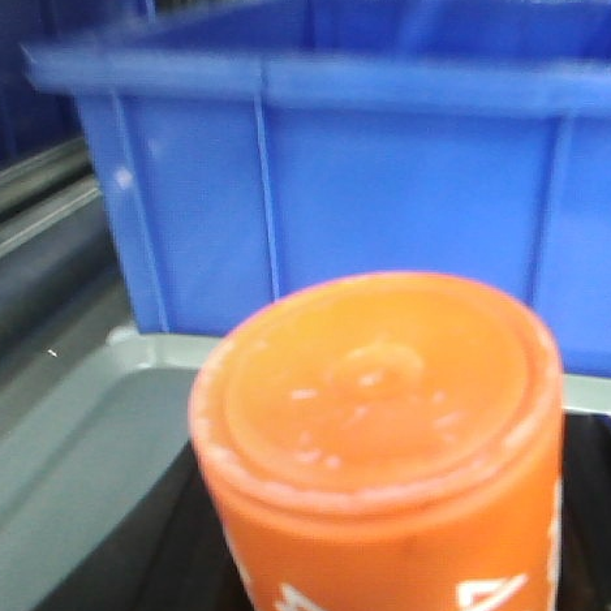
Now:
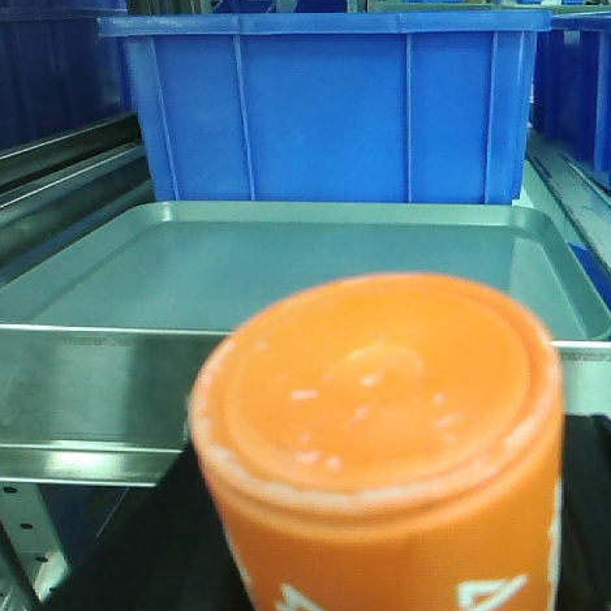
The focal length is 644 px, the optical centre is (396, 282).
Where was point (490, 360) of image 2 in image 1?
moved
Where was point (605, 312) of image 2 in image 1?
out of view
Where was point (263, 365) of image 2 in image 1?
moved
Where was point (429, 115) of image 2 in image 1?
[579, 239]
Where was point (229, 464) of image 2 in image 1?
on the gripper
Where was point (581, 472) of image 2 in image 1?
on the gripper
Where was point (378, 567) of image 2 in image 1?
moved
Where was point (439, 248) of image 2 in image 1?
hidden
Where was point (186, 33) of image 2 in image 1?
[175, 85]
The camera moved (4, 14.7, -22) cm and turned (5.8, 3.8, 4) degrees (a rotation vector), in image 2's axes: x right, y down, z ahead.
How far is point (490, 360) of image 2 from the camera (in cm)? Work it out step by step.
In image 1: it moved, so can't triangulate
Depth by eye ~ 8.2 cm
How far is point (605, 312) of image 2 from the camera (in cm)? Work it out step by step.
In image 1: out of view, so can't triangulate
Depth by eye ~ 35.6 cm
